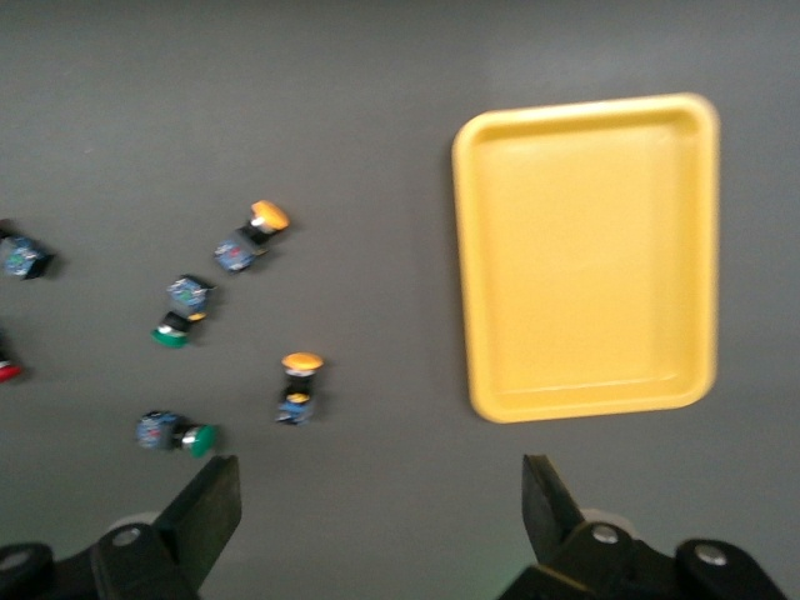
<question>Determine the physical width of the yellow tray. [cm] Number only.</question>
<answer>26.4</answer>
<question>What's the range from the camera to the yellow tray in cm? Number only.</question>
<answer>52.4</answer>
